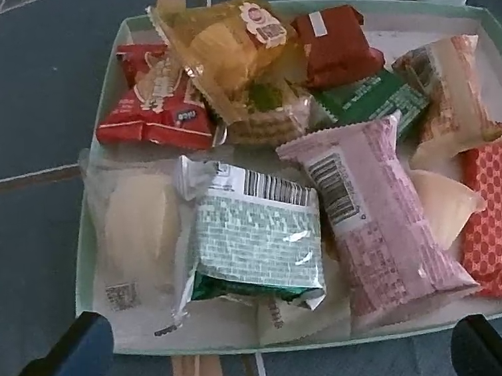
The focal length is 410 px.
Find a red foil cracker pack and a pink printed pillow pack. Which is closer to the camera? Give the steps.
Red foil cracker pack: pixel (155, 100), depth ≈ 22.8 cm
Pink printed pillow pack: pixel (378, 220), depth ≈ 17.6 cm
Depths: 17.6 < 22.8
Answer: pink printed pillow pack
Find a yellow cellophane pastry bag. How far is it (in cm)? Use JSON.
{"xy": [232, 47], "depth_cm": 21.2}
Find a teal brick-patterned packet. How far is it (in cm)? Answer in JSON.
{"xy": [258, 246], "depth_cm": 17.0}
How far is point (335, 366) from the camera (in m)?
0.20
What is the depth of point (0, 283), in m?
0.21
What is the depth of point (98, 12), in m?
0.32
